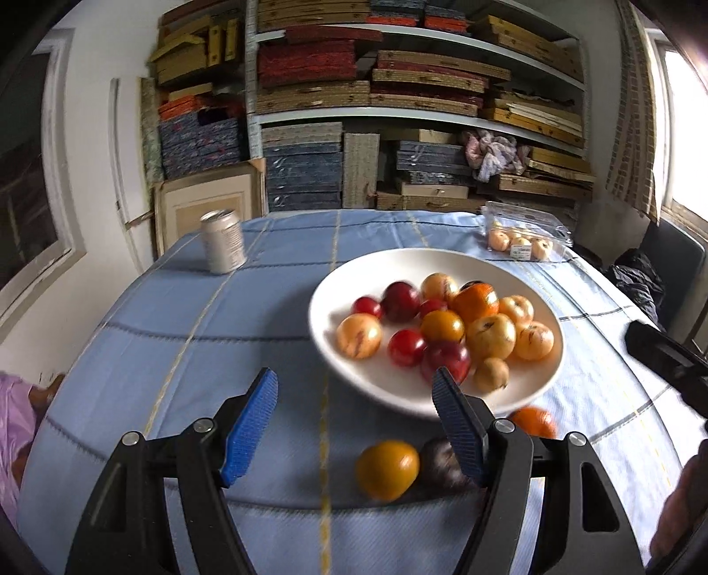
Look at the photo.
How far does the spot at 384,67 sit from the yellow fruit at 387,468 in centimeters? 140.9 centimeters
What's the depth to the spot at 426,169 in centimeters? 119.3 centimeters
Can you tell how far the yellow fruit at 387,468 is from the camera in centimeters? 13.0 centimeters
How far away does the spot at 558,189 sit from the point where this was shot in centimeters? 108.8 centimeters
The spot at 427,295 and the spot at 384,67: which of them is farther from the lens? The spot at 384,67
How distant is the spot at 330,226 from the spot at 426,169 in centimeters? 91.7 centimeters
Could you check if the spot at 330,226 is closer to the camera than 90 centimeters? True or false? True
